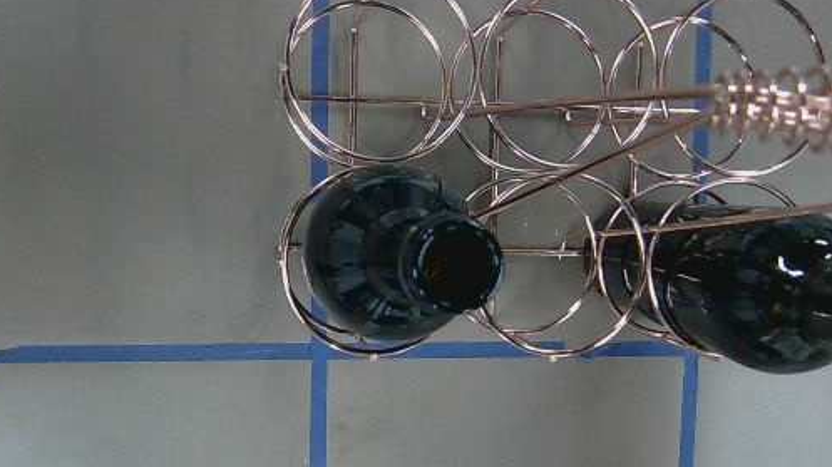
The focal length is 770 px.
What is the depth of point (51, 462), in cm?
45.3
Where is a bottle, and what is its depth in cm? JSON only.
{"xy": [399, 258], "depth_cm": 22.6}
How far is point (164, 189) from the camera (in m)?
0.448
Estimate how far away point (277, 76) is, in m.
0.450
